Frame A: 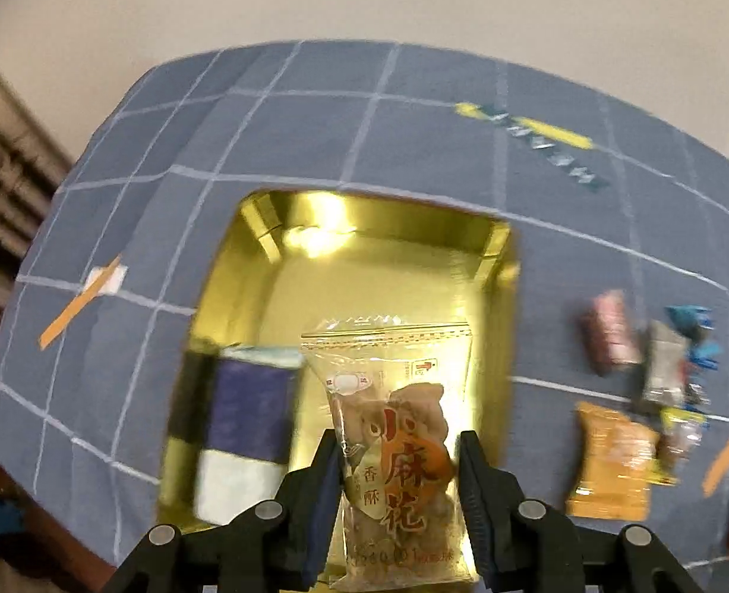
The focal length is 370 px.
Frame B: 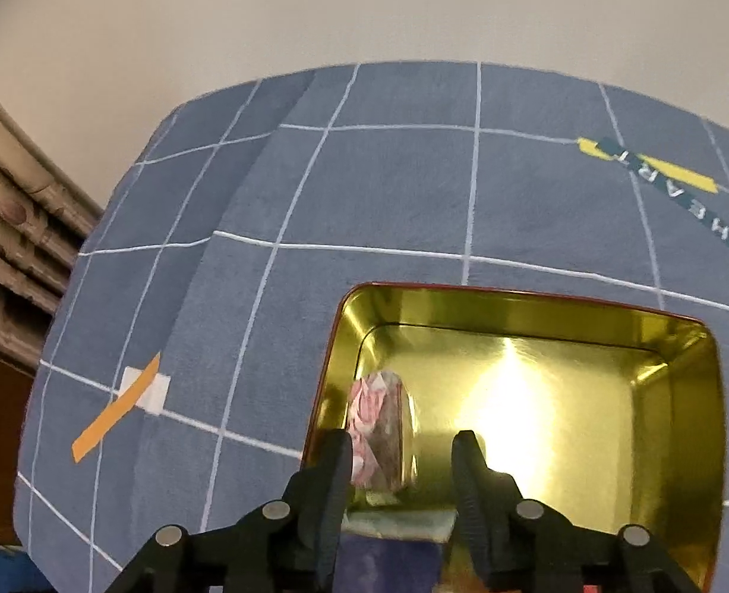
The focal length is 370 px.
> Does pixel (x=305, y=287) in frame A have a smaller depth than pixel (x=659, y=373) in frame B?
no
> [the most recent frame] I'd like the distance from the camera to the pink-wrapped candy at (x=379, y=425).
5.6 inches
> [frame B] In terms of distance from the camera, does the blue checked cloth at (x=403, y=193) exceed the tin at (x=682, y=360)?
yes
